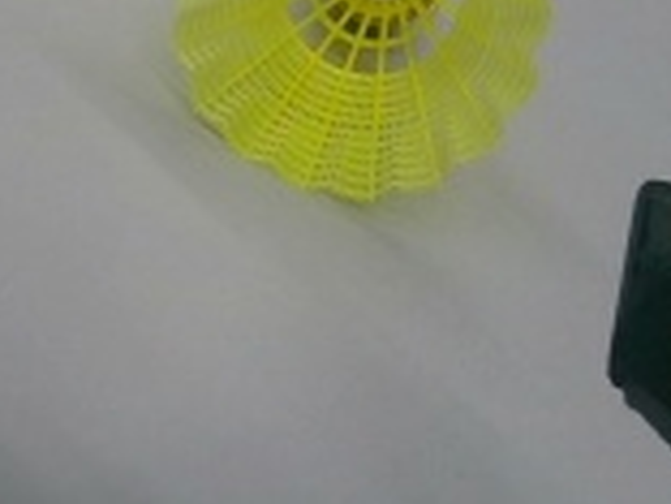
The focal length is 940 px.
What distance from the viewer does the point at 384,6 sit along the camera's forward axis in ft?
0.663

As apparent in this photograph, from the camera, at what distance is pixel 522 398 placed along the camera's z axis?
0.169 meters

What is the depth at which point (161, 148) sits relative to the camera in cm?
17.3

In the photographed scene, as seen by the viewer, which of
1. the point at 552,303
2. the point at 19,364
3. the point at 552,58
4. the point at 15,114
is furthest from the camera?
the point at 552,58

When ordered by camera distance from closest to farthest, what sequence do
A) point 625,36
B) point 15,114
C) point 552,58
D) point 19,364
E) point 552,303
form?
point 19,364, point 15,114, point 552,303, point 552,58, point 625,36

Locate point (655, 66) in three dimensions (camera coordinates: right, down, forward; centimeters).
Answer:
(8.3, -5.0, 26.4)

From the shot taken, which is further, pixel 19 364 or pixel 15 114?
pixel 15 114

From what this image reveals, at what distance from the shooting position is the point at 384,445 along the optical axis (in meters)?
0.151

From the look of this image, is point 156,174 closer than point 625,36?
Yes

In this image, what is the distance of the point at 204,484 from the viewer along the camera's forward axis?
0.440ft

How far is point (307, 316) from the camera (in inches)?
6.36

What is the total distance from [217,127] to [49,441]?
0.243ft

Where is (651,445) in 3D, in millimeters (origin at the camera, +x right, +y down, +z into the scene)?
(52, 32, 174)

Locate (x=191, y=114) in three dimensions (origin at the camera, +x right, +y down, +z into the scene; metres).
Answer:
(-0.029, -0.027, 0.183)

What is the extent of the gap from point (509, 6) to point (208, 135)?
6.0 centimetres

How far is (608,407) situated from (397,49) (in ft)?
0.270

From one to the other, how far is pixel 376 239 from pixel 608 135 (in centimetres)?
8.1

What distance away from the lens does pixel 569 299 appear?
0.191 meters

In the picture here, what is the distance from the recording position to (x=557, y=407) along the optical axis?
0.561 ft

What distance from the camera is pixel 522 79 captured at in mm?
171

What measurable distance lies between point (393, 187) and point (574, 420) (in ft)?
0.165

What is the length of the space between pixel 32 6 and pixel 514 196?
0.109 metres

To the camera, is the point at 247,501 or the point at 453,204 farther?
the point at 453,204
